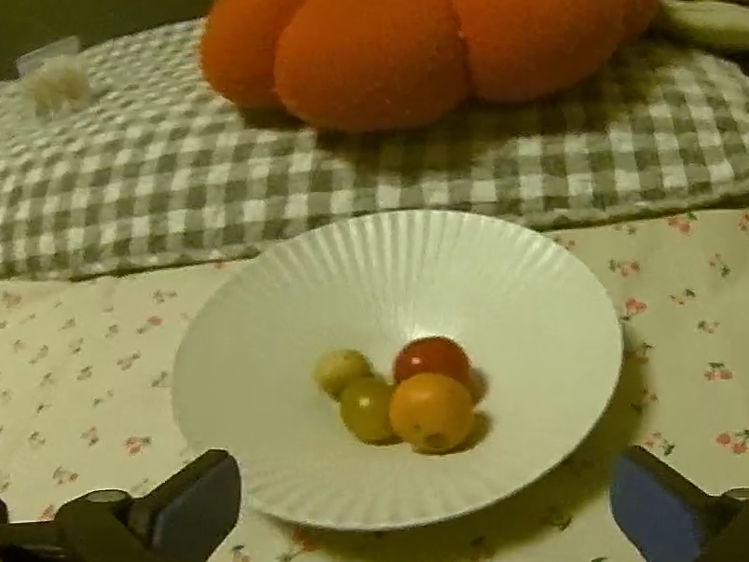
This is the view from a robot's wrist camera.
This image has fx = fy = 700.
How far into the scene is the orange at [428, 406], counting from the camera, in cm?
28
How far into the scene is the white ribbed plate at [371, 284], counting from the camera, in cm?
38
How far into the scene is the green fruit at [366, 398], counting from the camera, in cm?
31
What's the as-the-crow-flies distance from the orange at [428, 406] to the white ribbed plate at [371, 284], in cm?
12
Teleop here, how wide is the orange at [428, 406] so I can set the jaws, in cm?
4
